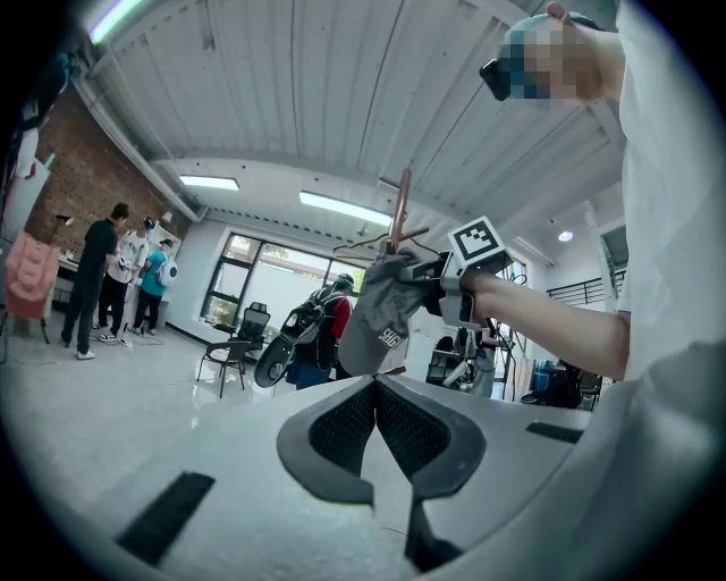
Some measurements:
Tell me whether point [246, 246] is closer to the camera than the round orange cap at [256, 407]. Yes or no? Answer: I don't see a round orange cap.
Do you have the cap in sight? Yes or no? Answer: yes
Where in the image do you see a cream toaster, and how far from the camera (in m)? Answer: I'd need a view that shows the cream toaster, and this one doesn't.
